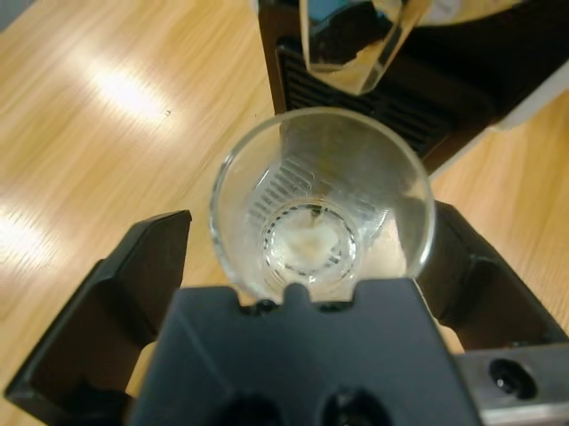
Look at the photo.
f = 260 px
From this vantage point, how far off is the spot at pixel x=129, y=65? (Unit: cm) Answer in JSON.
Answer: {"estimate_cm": 23.0}
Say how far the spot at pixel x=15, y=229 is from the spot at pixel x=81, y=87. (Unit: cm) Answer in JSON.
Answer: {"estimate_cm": 13.0}
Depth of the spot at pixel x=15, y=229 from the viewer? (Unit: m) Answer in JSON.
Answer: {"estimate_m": 0.194}
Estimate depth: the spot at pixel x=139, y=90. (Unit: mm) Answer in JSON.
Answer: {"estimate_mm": 224}
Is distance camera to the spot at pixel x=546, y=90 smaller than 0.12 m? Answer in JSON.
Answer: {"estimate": true}
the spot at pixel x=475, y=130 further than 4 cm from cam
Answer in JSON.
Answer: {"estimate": true}
